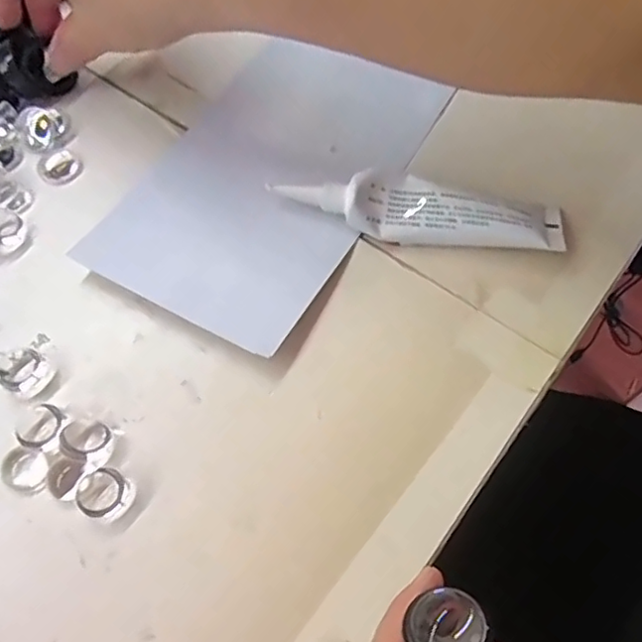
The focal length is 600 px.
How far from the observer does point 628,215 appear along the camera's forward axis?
0.304m

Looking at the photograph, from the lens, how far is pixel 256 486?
261mm

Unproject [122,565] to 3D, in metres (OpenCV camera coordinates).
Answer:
(-0.083, 0.102, 0.251)

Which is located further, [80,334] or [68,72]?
[68,72]

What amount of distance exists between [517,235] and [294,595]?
0.198 meters

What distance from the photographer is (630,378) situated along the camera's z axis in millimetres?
1054

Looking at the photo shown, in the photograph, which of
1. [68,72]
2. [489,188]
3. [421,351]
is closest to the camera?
[421,351]

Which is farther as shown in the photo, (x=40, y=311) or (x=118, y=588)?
(x=40, y=311)

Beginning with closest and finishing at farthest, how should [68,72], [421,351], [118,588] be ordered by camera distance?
[118,588] < [421,351] < [68,72]

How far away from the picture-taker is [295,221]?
318 millimetres

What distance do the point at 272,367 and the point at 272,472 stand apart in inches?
2.02

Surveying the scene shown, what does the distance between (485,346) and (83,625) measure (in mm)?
213

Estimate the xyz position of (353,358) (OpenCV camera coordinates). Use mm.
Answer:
(16, 19, 288)

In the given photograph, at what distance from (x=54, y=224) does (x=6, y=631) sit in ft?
0.651

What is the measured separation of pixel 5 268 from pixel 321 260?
161 millimetres

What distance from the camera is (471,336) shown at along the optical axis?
29.0 centimetres

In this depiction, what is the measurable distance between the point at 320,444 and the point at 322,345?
4.9cm

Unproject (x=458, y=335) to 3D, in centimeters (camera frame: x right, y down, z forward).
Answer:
(6.8, 0.8, 29.1)

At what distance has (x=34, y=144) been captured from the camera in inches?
14.16

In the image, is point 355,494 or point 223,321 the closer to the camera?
point 355,494

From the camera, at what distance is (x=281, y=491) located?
0.259 m

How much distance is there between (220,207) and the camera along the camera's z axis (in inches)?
12.82

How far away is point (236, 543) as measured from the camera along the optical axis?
0.252m
